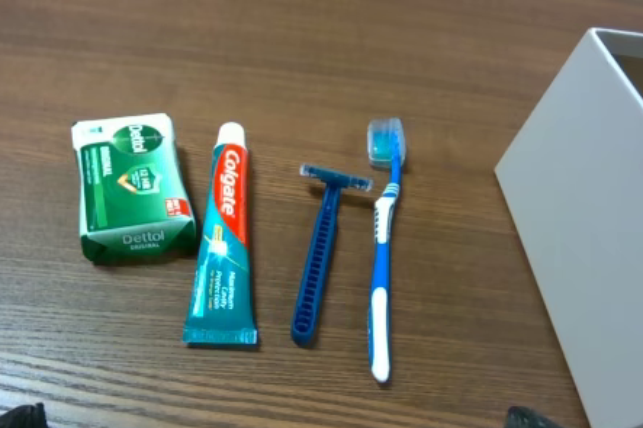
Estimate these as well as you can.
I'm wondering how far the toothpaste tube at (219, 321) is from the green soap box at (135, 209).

About 7.0 centimetres, straight-line.

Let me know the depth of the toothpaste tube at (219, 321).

Its depth is about 22.4 centimetres.

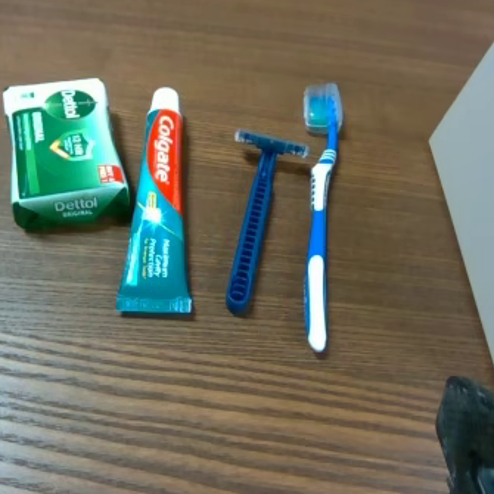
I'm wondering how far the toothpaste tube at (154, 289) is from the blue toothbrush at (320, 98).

About 18.2 centimetres, straight-line.

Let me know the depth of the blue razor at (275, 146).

Its depth is about 28.4 centimetres.

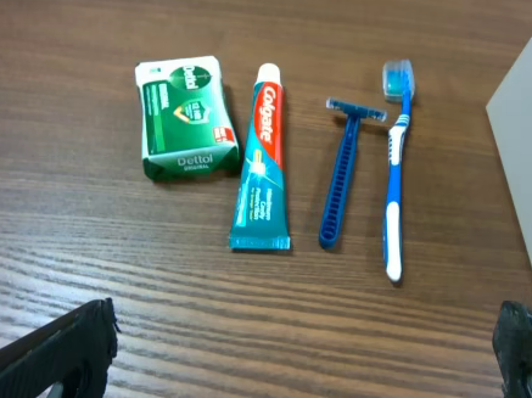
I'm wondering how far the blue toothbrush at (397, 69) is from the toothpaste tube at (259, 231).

About 18.5 centimetres, straight-line.

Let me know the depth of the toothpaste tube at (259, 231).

Its depth is about 22.5 centimetres.

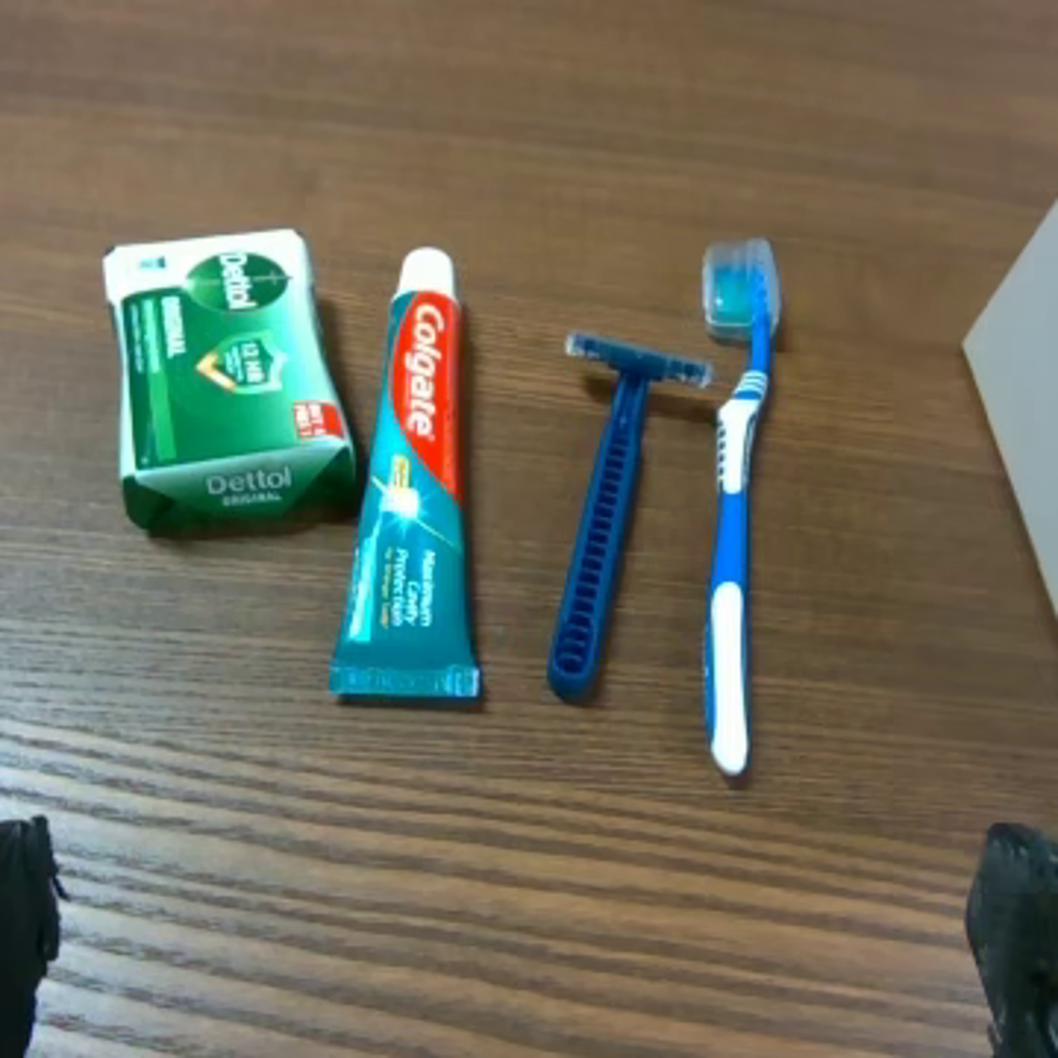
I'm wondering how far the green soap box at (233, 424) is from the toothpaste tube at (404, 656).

About 7.1 centimetres, straight-line.

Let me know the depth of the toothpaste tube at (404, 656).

Its depth is about 22.4 centimetres.

